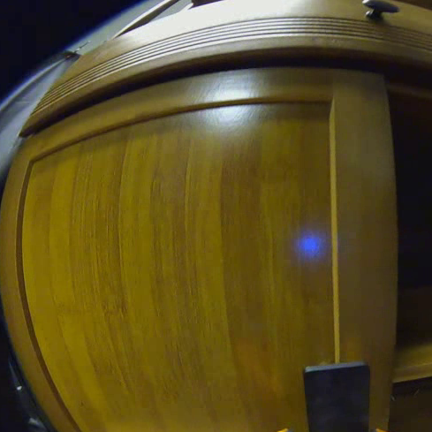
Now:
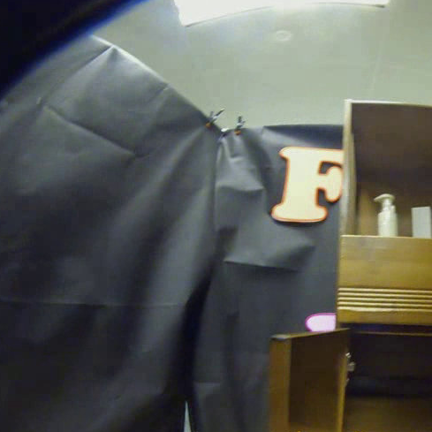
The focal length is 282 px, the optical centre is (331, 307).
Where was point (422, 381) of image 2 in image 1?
hidden
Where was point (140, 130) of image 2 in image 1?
out of view
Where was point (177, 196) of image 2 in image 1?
out of view
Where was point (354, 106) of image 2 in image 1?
out of view
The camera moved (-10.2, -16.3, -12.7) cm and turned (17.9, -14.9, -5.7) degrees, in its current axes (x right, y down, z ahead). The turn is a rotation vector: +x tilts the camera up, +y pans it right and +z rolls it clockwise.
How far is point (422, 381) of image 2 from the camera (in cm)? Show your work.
Match in image 1: hidden, so can't triangulate
Depth ≈ 64.5 cm
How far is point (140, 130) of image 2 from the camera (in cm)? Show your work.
Match in image 1: out of view, so can't triangulate
Depth ≈ 41.5 cm
